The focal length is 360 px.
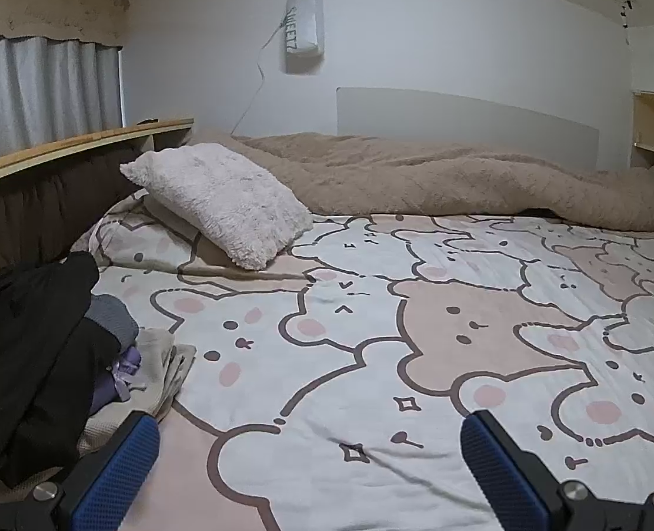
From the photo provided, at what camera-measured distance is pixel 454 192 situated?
1.046 metres

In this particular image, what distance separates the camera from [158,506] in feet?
0.778

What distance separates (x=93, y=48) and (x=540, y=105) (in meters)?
1.722

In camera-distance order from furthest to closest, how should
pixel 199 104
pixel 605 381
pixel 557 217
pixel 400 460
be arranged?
1. pixel 199 104
2. pixel 557 217
3. pixel 605 381
4. pixel 400 460

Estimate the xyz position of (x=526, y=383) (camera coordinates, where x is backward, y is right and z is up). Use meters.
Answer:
(-0.401, 0.265, -0.147)

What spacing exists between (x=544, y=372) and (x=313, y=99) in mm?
1179

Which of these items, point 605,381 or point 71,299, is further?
point 605,381

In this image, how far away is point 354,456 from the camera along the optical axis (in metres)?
0.316

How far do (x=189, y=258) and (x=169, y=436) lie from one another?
445 millimetres

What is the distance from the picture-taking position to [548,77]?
112.0 centimetres

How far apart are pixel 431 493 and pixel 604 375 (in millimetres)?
350

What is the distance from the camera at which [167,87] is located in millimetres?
1229

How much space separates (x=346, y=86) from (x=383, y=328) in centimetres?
102.6

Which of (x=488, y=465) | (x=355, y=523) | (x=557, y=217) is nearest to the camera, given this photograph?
(x=488, y=465)

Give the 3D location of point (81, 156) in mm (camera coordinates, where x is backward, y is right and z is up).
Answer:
(-680, -571, 278)

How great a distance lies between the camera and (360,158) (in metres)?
1.145

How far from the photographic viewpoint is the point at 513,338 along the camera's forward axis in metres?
0.501

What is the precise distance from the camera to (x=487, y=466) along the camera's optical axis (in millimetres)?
84

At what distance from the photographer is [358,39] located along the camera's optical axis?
44.91 inches

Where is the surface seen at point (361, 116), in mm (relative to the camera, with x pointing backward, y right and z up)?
(-1254, 134, 559)

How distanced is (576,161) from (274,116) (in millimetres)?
1265

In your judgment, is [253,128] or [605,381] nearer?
[605,381]
